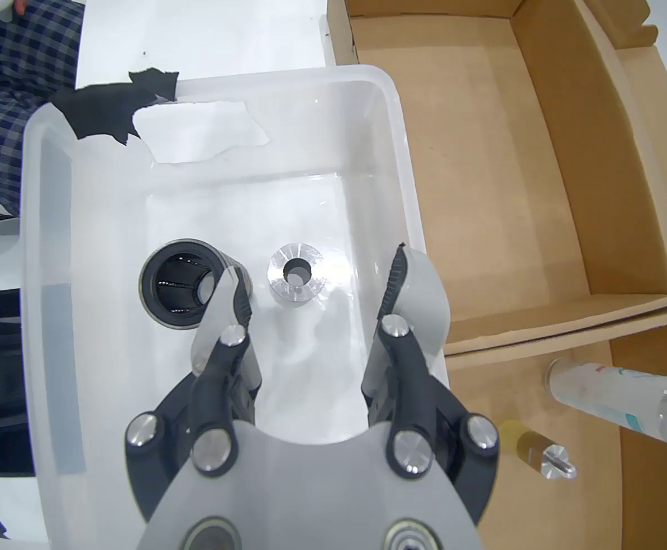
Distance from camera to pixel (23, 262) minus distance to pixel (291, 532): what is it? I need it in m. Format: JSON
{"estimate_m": 0.066}
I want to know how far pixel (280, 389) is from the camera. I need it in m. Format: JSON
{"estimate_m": 0.212}
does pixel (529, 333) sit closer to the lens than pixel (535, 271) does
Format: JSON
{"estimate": true}
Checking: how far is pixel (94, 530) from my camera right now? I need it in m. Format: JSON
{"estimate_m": 0.184}
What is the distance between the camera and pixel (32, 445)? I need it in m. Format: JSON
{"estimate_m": 0.109}
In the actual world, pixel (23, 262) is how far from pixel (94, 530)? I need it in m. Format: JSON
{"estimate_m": 0.225}
